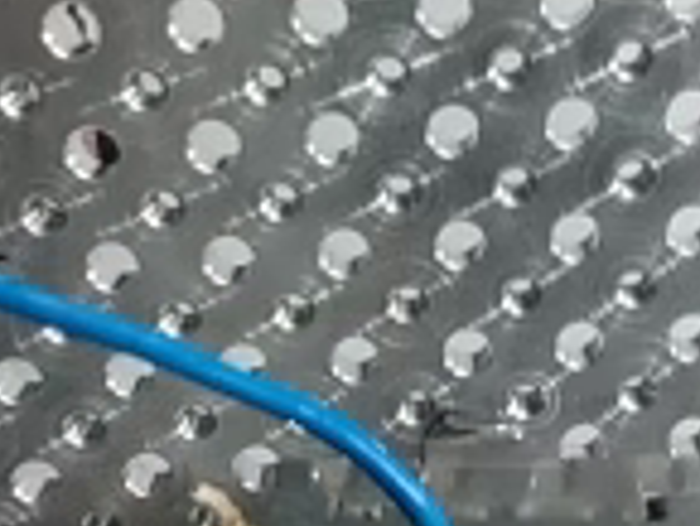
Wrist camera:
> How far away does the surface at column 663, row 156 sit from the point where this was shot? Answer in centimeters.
It's about 24.4 centimeters away.
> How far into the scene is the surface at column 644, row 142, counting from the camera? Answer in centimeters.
Close to 24.3 centimeters.
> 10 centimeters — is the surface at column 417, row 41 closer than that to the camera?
no
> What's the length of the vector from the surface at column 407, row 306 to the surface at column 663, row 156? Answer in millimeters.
Looks like 51 millimeters.
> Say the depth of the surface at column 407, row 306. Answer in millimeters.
255 millimeters from the camera.
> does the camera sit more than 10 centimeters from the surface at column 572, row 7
yes
